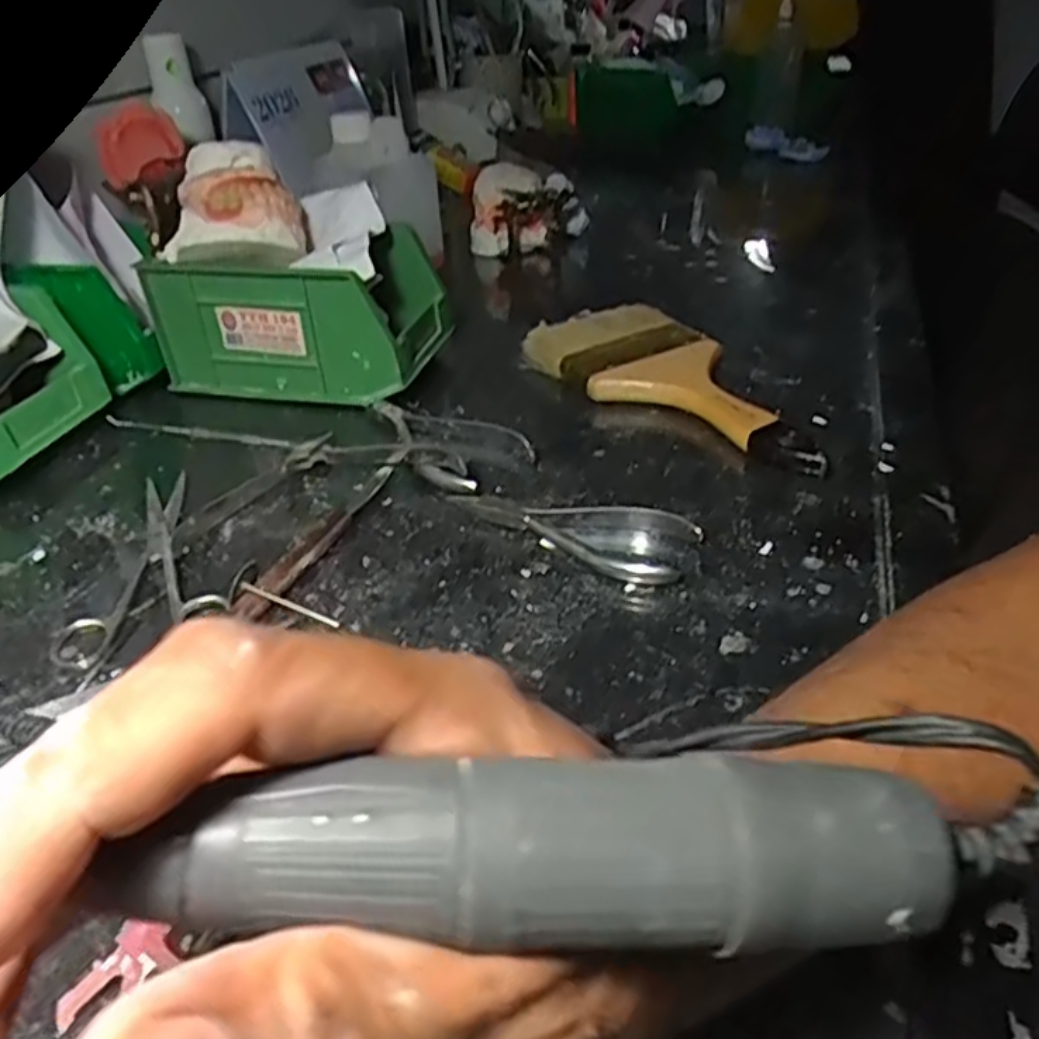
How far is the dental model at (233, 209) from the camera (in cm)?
51.2
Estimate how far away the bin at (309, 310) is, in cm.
55.3
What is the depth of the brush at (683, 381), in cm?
50.9
